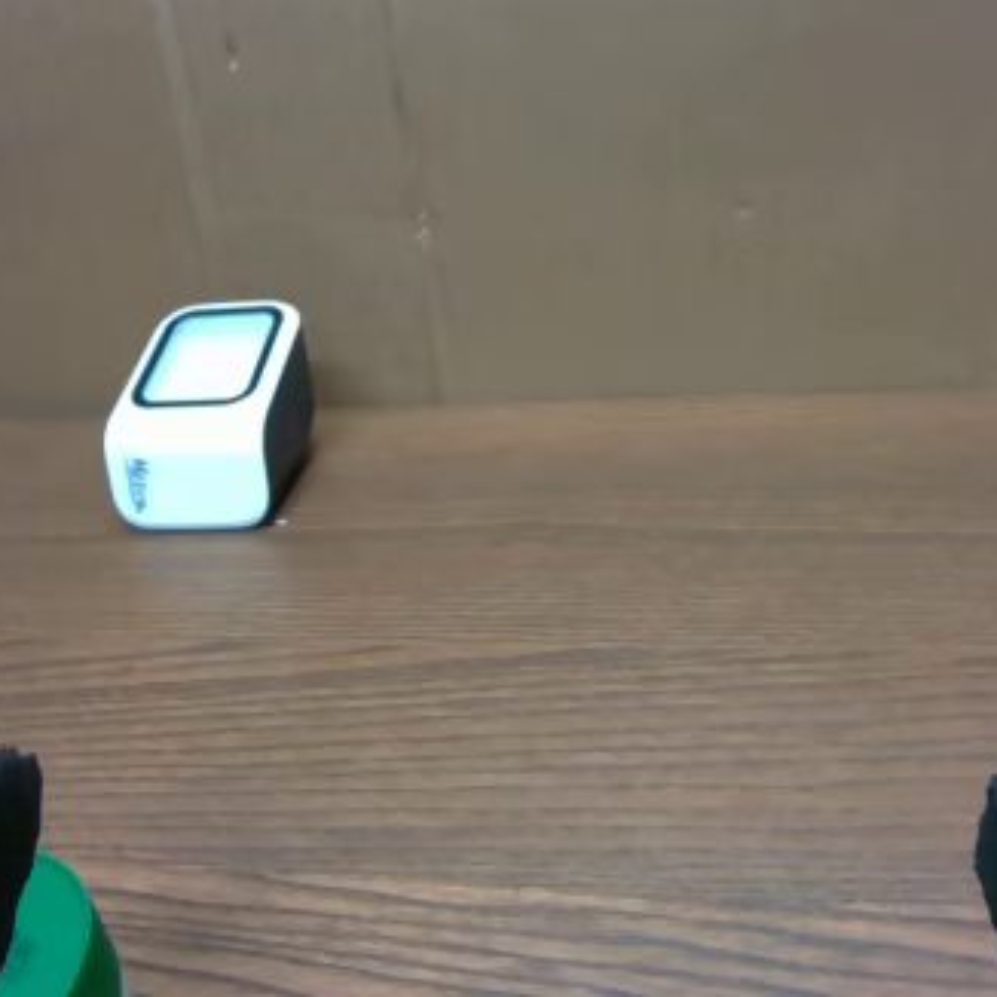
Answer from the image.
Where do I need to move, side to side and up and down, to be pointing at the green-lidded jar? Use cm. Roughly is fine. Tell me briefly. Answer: The move is 9 cm left and 11 cm down.
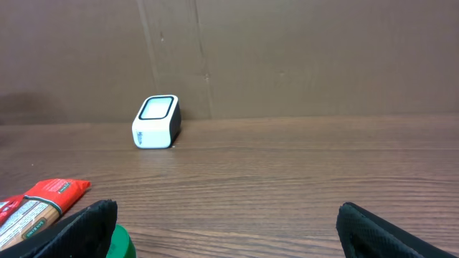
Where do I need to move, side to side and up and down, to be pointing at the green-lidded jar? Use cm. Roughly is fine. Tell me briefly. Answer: The move is 10 cm left and 11 cm down.
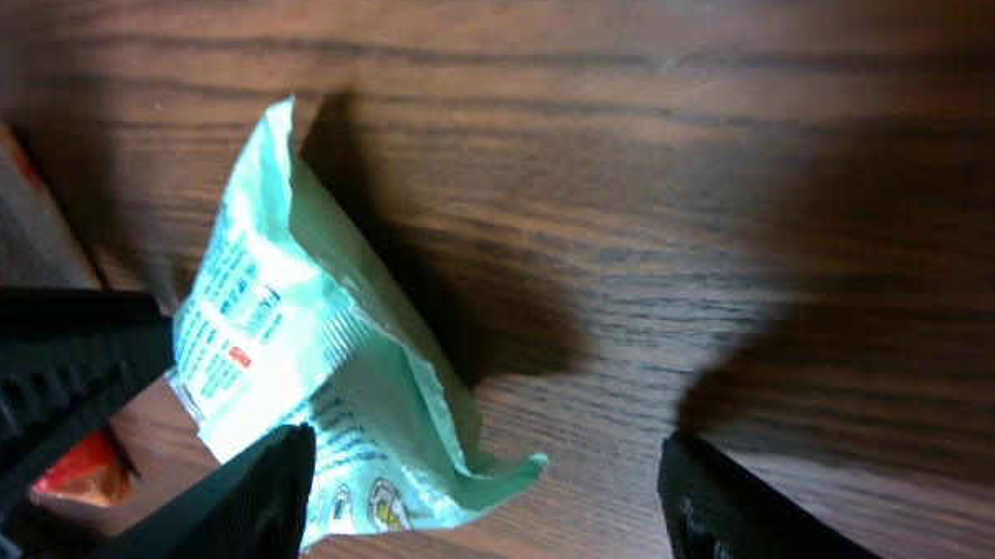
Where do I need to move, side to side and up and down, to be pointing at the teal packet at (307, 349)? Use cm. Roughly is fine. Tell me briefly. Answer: The move is 3 cm left and 1 cm up.
